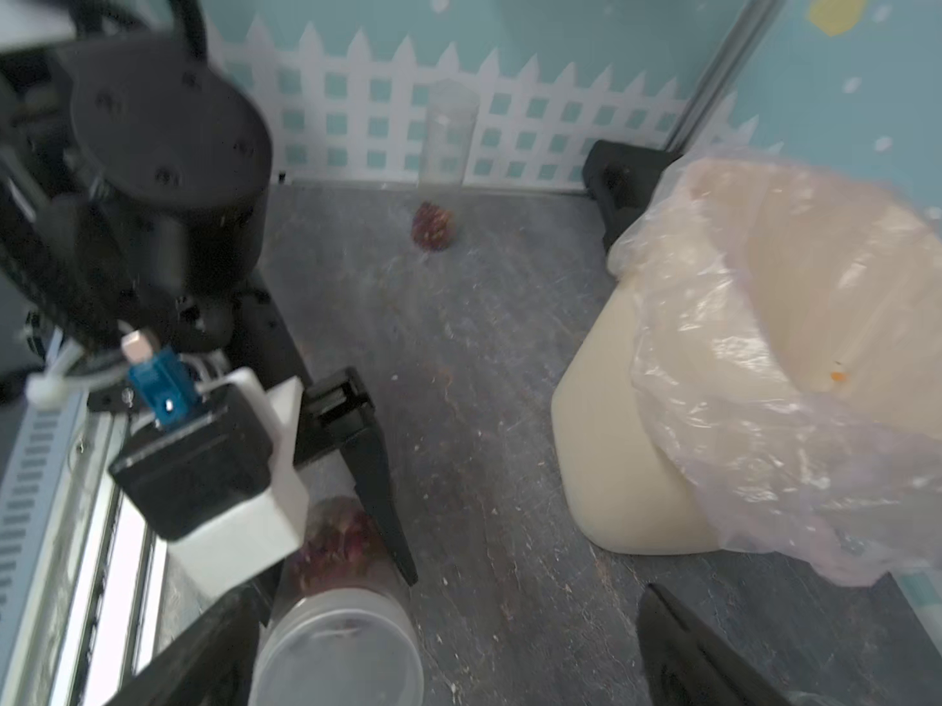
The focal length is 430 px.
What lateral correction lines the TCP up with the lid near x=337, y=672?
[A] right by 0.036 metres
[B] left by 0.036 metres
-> B
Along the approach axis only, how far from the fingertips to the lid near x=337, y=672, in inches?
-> 0.8 inches
